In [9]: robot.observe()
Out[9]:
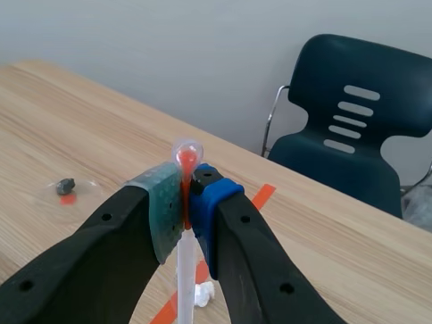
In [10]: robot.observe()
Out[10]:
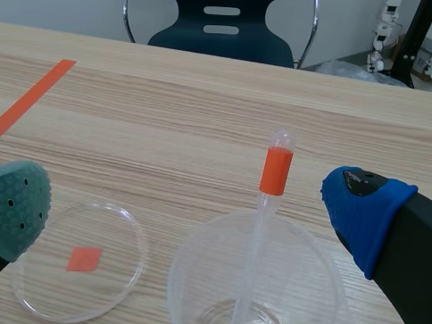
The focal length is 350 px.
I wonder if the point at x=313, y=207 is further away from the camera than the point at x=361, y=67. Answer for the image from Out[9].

no

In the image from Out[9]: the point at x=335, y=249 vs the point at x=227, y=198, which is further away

point at x=335, y=249

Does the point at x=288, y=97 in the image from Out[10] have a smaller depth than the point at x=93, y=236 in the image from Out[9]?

no

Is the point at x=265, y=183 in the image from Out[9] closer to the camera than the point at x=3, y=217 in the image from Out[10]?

no

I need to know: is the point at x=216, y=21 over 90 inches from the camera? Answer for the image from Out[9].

no

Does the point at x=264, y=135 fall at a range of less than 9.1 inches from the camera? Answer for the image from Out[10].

no

